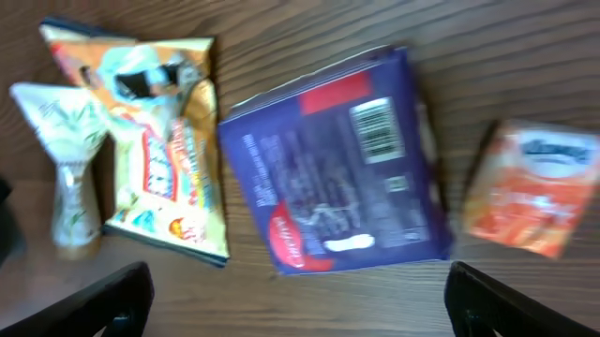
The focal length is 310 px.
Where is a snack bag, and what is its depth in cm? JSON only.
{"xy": [536, 179], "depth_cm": 16.4}
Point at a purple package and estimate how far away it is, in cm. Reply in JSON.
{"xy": [328, 141], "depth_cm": 16.7}
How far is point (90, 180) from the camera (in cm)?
31.1
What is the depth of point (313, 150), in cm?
17.2
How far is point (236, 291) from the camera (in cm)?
32.9
